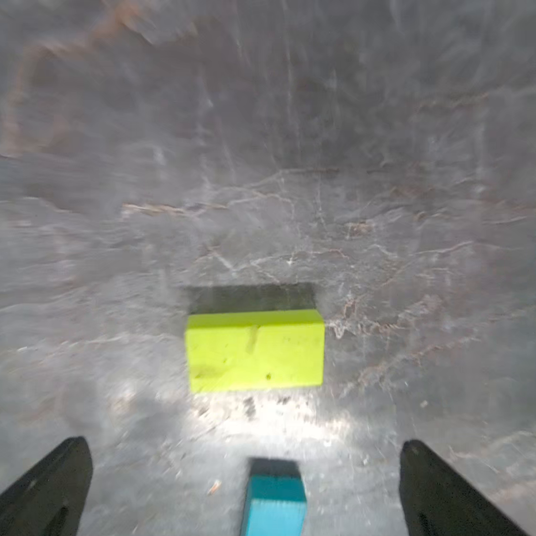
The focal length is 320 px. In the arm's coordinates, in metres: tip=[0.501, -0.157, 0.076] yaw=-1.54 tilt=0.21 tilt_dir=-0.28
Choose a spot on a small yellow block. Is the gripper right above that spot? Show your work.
Small yellow block: at (247, 351)
Where the gripper would land: (234, 372)
Offset right in the image ≈ 0.006 m
Offset up in the image ≈ 0.010 m
Image right, in the arm's axes = (cos(yaw), sin(yaw)) = (cos(-1.54), sin(-1.54)) = (0.031, -1.000)
Image up, in the arm's axes = (-sin(yaw), cos(yaw)) = (1.000, 0.031)
Move = offset right × image right + offset up × image up = 0.006 × (0.031, -1.000) + 0.010 × (1.000, 0.031) = (0.010, -0.006) m
New position = tip + move = (0.501, -0.157) + (0.010, -0.006) = (0.511, -0.163) m
Length of the move = √(0.010² + (-0.006)²) = 0.012 m
Lined up (within 0.02 m)? 0.012 < 0.02, so yes
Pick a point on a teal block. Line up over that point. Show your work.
Teal block: at (276, 499)
Where the gripper would land: (234, 372)
Offset right in the image ≈ 0.021 m
Offset up in the image ≈ -0.071 m
Image right, in the arm's axes = (cos(yaw), sin(yaw)) = (cos(-1.54), sin(-1.54)) = (0.031, -1.000)
Image up, in the arm's axes = (-sin(yaw), cos(yaw)) = (1.000, 0.031)
Move = offset right × image right + offset up × image up = 0.021 × (0.031, -1.000) + (-0.071) × (1.000, 0.031) = (-0.070, -0.023) m
New position = tip + move = (0.501, -0.157) + (-0.070, -0.023) = (0.431, -0.180) m
Length of the move = √((-0.070)² + (-0.023)²) = 0.074 m
Lined up to begin with (within 0.02 m)? 0.074 ≥ 0.02, so no
